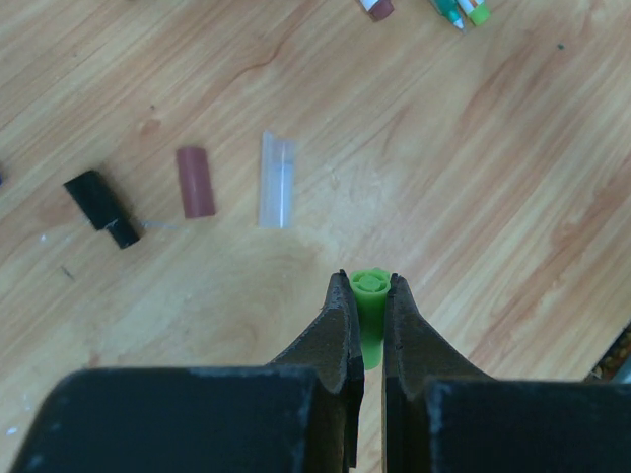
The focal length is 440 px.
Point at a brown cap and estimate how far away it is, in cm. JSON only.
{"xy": [193, 169], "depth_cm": 18.8}
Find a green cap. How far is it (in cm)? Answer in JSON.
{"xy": [480, 13], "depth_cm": 21.9}
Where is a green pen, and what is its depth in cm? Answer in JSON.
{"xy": [447, 6], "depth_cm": 21.6}
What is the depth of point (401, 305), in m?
0.113
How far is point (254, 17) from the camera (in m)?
0.198
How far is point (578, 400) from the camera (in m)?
0.033
